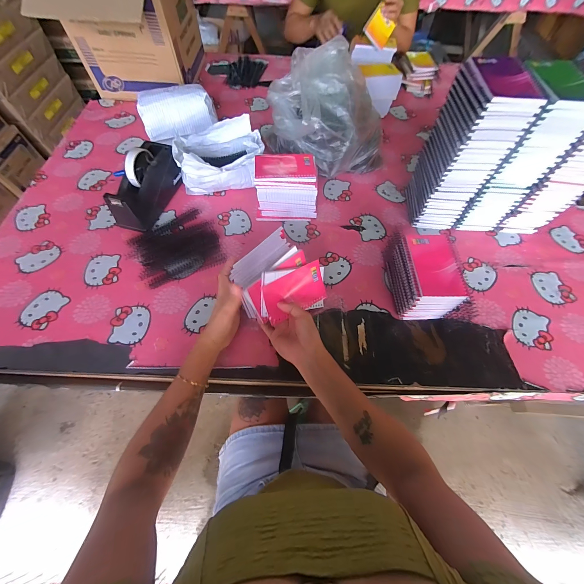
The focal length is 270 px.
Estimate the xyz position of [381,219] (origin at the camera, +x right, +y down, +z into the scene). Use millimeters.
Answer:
(222, -177, 663)

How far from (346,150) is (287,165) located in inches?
5.86

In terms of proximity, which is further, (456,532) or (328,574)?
(456,532)

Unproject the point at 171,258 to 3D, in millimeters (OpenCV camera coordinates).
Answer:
(-266, -74, 592)

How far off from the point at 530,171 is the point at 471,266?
0.658ft

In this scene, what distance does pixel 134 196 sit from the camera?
0.575 metres

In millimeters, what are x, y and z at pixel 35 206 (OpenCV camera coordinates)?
(-638, -213, 669)

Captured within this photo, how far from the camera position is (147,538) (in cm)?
32.8

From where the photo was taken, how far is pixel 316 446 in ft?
1.827

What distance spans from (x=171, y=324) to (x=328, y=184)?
1.713ft

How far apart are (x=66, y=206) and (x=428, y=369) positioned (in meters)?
0.902

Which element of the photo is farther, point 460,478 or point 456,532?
point 460,478

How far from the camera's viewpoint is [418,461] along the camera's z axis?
35.6 centimetres

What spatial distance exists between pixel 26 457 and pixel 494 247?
6.340ft

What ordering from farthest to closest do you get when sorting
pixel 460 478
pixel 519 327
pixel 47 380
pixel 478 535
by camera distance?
1. pixel 460 478
2. pixel 519 327
3. pixel 47 380
4. pixel 478 535

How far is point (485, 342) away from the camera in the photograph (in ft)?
1.706

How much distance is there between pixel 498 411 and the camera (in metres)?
1.308

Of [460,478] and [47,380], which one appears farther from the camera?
[460,478]

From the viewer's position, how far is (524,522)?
1.155 metres

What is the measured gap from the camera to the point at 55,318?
1.717 ft

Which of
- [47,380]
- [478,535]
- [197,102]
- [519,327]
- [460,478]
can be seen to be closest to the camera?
[478,535]

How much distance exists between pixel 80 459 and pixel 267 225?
4.520ft

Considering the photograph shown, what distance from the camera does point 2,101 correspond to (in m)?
1.634
